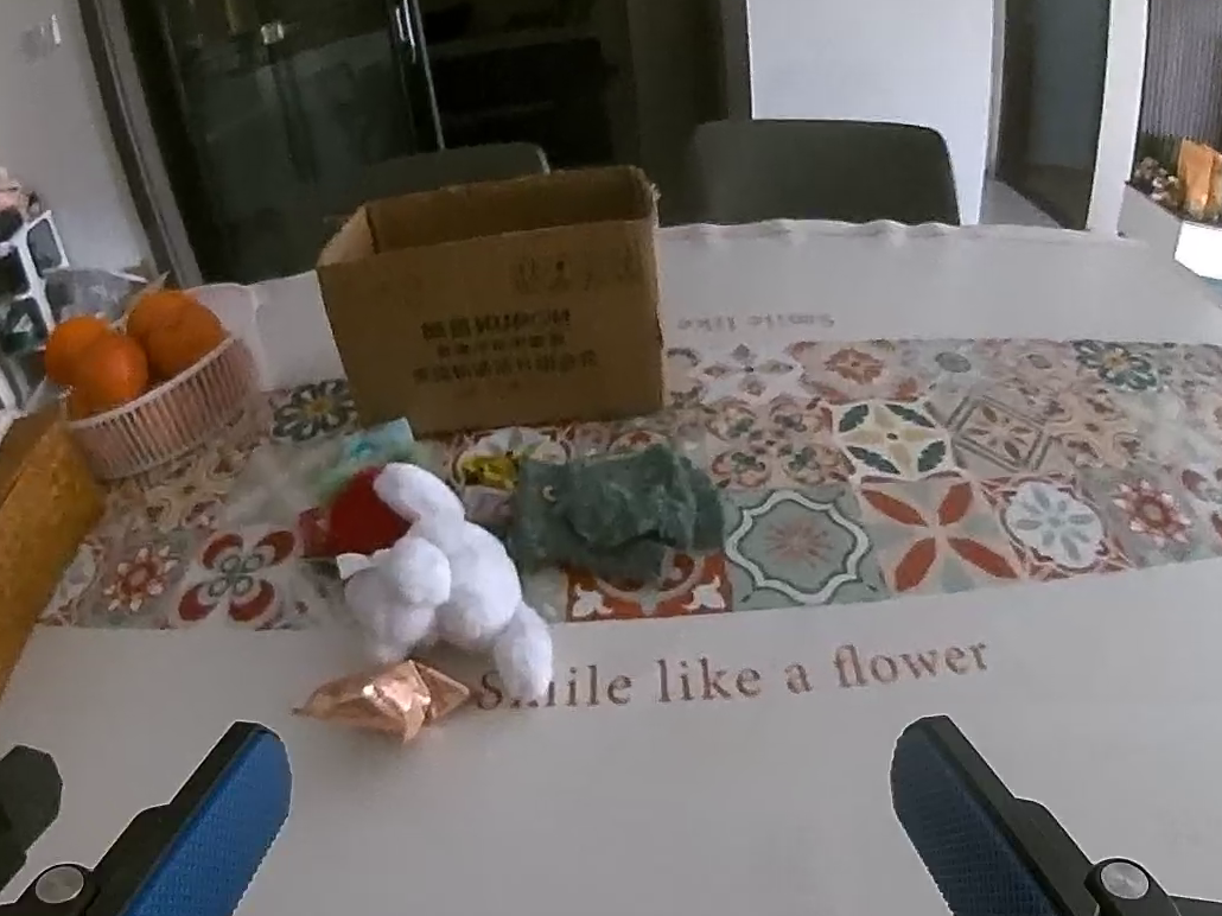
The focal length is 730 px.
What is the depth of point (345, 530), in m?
0.410
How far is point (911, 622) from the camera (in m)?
0.375
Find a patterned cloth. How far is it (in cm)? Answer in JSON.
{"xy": [877, 471], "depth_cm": 47.0}
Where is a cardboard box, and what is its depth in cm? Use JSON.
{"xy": [508, 299], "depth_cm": 47.1}
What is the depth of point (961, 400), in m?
0.521
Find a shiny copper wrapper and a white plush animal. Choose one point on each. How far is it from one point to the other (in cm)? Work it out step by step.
Shiny copper wrapper: pixel (402, 695), depth ~ 33.6 cm
White plush animal: pixel (449, 578), depth ~ 35.8 cm
Offset in the image plane ~ 5.9 cm
Depth offset = 35.8 - 33.6 = 2.2 cm
Distance = sqrt(offset in the image plane**2 + depth offset**2) = sqrt(5.9**2 + 2.2**2) = 6.3 cm
